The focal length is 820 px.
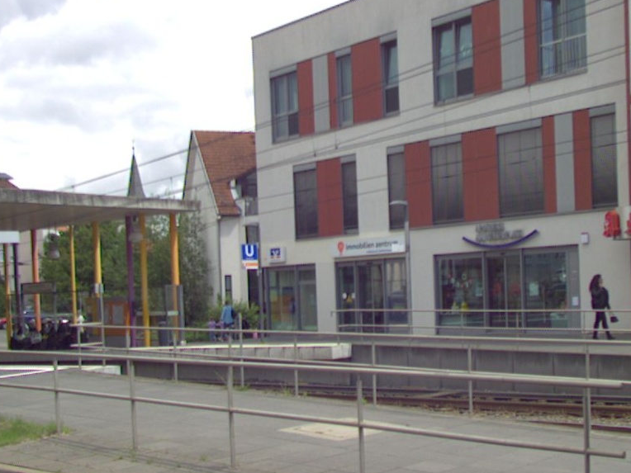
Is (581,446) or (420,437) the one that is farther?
(420,437)

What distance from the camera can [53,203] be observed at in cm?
2690

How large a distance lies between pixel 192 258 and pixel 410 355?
110 ft

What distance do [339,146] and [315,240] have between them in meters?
3.73

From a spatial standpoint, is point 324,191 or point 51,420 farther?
point 324,191

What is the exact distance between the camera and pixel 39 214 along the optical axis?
28.6 meters

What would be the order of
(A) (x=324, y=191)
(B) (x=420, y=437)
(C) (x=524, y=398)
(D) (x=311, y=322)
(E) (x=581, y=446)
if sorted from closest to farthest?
(E) (x=581, y=446), (B) (x=420, y=437), (C) (x=524, y=398), (A) (x=324, y=191), (D) (x=311, y=322)

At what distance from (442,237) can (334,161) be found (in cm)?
582

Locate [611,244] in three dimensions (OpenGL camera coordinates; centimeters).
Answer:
(861, -24, -2419)

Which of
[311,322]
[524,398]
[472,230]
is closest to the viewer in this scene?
[524,398]

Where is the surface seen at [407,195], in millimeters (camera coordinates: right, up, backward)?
(3262, 1402, -29351)

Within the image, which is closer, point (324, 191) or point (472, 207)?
point (472, 207)

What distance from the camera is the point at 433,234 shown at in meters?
28.6

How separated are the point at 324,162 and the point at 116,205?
27.2 feet

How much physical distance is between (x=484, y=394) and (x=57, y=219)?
65.5ft

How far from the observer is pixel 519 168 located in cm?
2641

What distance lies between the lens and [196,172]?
5543cm

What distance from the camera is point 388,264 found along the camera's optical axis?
30.1 meters

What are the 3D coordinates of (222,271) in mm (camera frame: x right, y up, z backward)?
(-5758, -2123, -51111)

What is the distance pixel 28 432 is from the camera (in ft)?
31.2

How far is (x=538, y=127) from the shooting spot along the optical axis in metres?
25.9

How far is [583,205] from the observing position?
81.3 ft

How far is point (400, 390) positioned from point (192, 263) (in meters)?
32.9
